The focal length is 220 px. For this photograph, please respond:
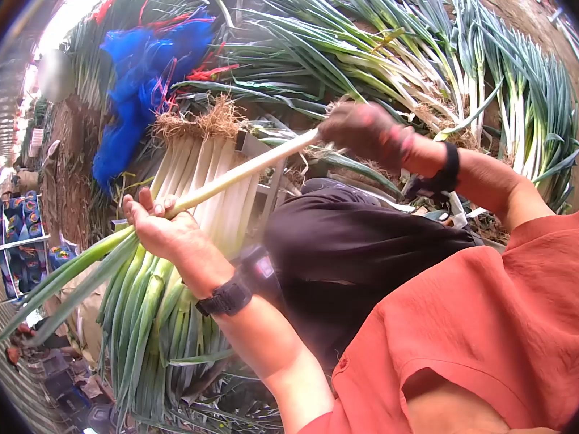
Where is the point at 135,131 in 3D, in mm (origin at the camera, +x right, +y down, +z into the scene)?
(-700, -387, 772)

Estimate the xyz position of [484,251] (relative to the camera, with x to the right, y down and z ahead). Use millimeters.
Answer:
(201, 35, 160)

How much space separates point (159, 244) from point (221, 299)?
91 millimetres

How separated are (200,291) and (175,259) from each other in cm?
4.4

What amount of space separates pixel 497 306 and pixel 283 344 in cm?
24.2

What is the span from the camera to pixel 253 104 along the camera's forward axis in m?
0.722

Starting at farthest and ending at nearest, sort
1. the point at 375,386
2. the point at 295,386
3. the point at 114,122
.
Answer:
the point at 114,122 → the point at 295,386 → the point at 375,386

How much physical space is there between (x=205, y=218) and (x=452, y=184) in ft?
1.343

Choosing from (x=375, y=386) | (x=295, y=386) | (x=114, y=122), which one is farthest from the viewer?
(x=114, y=122)

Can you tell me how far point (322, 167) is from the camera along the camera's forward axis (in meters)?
0.671

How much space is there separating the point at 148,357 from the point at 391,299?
1.561 feet

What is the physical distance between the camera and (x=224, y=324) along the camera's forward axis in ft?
0.752

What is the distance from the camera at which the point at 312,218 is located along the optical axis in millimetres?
272

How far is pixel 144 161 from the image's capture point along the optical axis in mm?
857

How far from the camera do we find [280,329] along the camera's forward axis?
24.6 centimetres

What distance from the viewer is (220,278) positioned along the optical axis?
0.230m

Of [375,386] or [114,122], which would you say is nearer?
[375,386]

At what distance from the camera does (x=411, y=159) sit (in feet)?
0.801

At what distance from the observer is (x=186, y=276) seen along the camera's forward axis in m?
0.216

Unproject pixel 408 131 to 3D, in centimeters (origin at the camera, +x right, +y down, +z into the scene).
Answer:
(15.6, -11.4, 24.7)

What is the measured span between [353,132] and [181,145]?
39.0cm

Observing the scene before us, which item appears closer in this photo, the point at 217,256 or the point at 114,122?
the point at 217,256

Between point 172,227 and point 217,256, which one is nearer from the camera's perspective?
point 172,227
